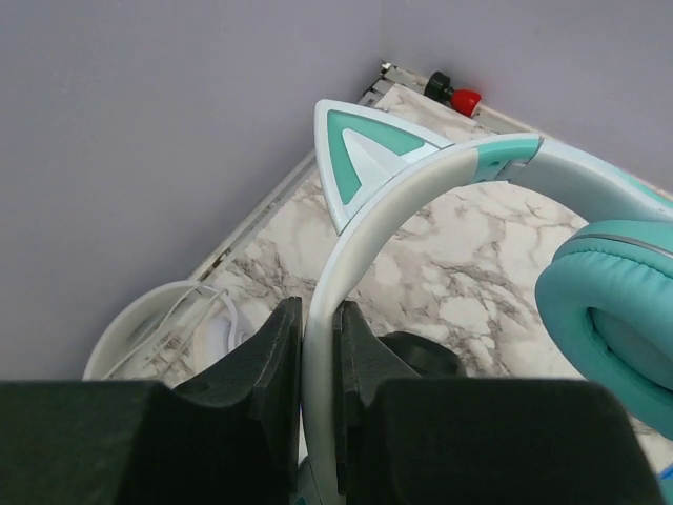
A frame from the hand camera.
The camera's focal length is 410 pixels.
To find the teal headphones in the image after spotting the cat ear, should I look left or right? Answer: right
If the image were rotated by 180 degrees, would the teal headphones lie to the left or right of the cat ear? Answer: left
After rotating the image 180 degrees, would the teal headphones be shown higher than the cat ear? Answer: yes
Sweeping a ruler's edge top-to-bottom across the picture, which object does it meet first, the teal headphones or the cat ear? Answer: the cat ear
